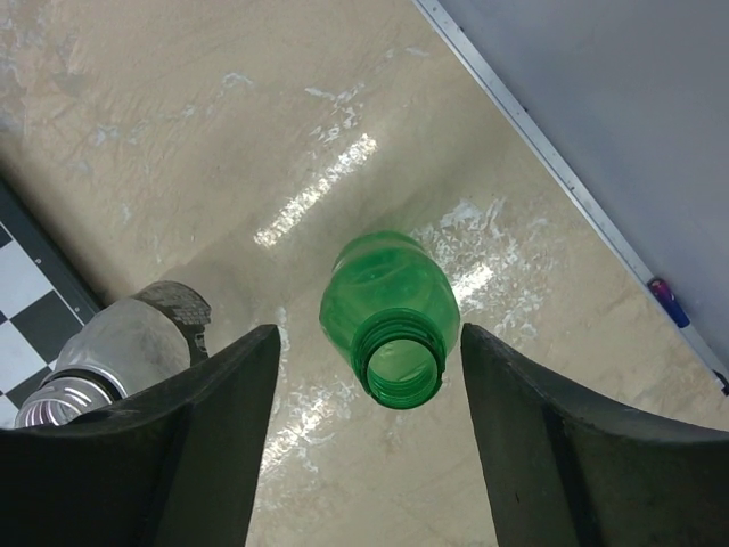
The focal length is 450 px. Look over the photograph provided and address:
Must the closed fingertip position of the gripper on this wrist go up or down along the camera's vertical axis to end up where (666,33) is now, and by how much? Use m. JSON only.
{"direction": "up", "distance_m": 0.108}

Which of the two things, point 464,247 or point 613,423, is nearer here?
point 613,423

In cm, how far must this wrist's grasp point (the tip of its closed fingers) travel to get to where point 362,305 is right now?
1.5

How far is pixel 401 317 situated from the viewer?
145 millimetres

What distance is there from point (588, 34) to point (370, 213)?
14.8cm

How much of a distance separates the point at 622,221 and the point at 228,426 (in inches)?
10.75

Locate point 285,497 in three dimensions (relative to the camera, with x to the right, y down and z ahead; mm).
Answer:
(-64, 158, 324)

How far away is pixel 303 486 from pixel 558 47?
31.7 centimetres

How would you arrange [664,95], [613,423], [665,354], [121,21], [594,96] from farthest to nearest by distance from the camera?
[665,354] > [121,21] > [594,96] > [664,95] > [613,423]

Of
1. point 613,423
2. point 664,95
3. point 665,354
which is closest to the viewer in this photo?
point 613,423

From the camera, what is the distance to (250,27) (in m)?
0.262

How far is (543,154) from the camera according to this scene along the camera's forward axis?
28.4 cm

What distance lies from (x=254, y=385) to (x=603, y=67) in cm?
20.2

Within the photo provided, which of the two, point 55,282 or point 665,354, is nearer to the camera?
point 55,282

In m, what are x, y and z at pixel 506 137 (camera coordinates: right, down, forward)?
(0.083, -0.089, 0.278)

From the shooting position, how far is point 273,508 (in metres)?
0.326

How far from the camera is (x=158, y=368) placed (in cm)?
17.3

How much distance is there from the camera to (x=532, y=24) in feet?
0.727

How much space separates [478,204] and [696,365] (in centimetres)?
19.5

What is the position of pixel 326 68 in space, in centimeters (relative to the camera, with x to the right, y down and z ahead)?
(-2.8, -12.7, 26.8)

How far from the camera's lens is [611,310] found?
30.5 centimetres

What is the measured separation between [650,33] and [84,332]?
0.800 ft

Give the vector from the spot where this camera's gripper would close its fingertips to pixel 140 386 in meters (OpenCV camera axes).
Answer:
(-0.085, 0.022, 0.015)

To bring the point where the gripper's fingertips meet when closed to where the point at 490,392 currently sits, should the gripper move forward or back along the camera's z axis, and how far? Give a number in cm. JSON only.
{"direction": "back", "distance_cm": 4.0}

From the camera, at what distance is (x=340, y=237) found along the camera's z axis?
28.8 cm

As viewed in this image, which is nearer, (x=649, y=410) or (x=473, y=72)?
(x=473, y=72)

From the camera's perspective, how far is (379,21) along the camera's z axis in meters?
0.264
